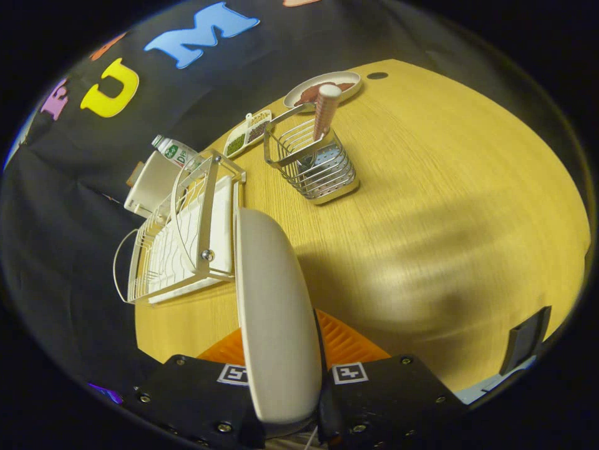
farther object (the pale round plate @ [273, 300] | pixel [329, 215]) ... pixel [329, 215]
depth gap the white board @ [151, 184] vs the wooden table @ [442, 206] (meters) ... 0.26
proximity winner pixel [446, 265] vs the small divided tray @ [248, 132] ... pixel [446, 265]
the bottle @ [175, 152] distance to camera (meters) ... 0.42
pixel [309, 227] vs pixel [340, 283] nearer ... pixel [340, 283]
